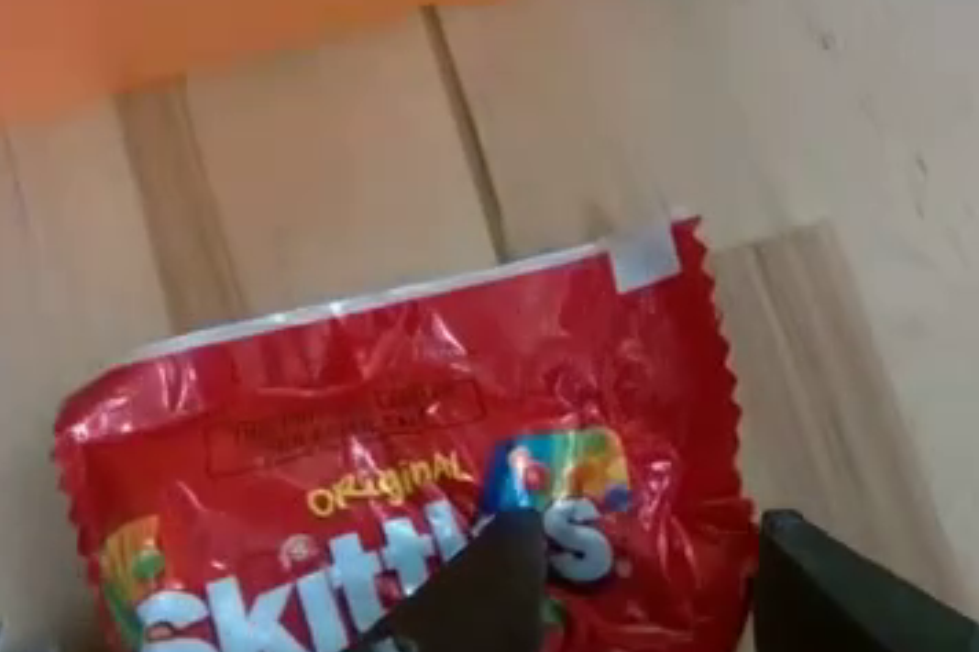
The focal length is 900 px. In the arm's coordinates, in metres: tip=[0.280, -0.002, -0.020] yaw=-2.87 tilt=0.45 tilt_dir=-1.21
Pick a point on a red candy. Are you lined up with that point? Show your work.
Red candy: at (402, 537)
Going straight down, the gripper lands at: (668, 560)
Error right in the picture ≈ -0.028 m
Error up in the picture ≈ 0.004 m
Picture right, in the arm's axes = (cos(yaw), sin(yaw)) = (cos(-2.87), sin(-2.87)) = (-0.963, -0.268)
Picture up, in the arm's axes = (-sin(yaw), cos(yaw)) = (0.268, -0.963)
Move = error right · picture right + error up · picture up = -0.028 · (-0.963, -0.268) + 0.004 · (0.268, -0.963) = (0.028, 0.004) m
New position = tip + move = (0.280, -0.002) + (0.028, 0.004) = (0.308, 0.002) m
Distance to move = √(0.028² + 0.004²) = 0.028 m
Lined up (within 0.02 m)? 0.028 ≥ 0.02, so no
